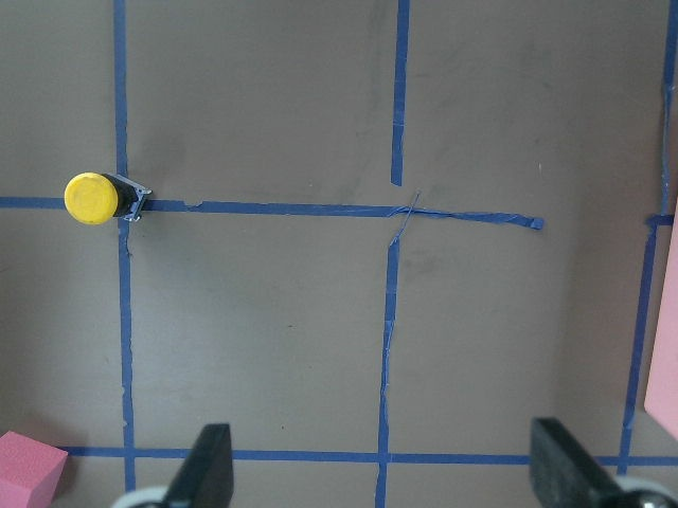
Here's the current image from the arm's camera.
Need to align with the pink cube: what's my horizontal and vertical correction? 11.4 inches to the left and 6.2 inches down.
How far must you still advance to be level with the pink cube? 10.1 inches.
